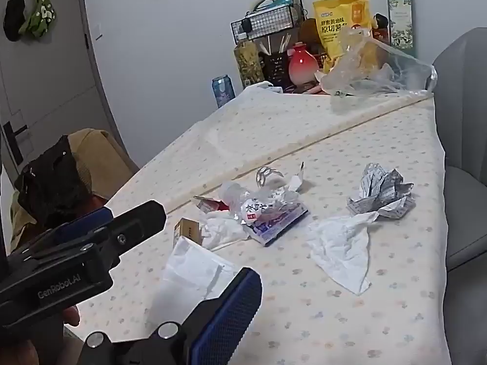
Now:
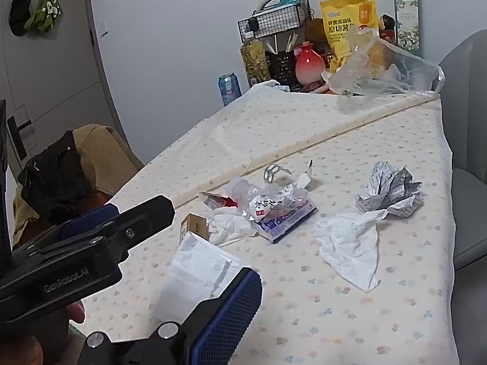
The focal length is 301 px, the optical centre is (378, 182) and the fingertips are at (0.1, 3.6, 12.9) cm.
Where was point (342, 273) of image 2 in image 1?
[334, 276]
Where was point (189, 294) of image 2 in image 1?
[183, 298]
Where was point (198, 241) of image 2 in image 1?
[191, 245]
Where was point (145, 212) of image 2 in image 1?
[138, 217]
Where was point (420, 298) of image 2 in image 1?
[412, 301]
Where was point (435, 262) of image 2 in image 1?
[427, 264]
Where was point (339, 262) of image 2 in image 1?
[330, 266]
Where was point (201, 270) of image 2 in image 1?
[194, 275]
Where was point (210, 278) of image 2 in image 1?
[203, 282]
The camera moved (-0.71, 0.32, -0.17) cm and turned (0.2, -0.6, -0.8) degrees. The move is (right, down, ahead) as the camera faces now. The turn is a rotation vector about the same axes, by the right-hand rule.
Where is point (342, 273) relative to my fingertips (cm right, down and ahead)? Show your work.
Match in image 1: (334, 276)
Lens distortion: small
With the camera's turn undone = (334, 276) rotated by (-0.2, 0.6, 0.8) degrees = (336, 276)
Parallax in x = 336 - 342 = -6 px, too small to triangulate
Depth ≈ 28.2 cm
Right of the camera ≈ -3.5 cm
Down from the camera ≈ 8.9 cm
From the fingertips = (right, down, depth) - fingertips = (-3.5, 8.9, 28.2) - (0.1, 3.6, 12.9) = (-3.6, 5.3, 15.3) cm
Between the fingers? no
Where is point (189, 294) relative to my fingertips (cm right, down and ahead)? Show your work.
Match in image 1: (183, 298)
Lens distortion: too large to triangulate
Depth ≈ 25.7 cm
Right of the camera ≈ -20.1 cm
Down from the camera ≈ 11.9 cm
From the fingertips = (right, down, depth) - fingertips = (-20.1, 11.9, 25.7) - (0.1, 3.6, 12.9) = (-20.2, 8.3, 12.8) cm
Between the fingers? no
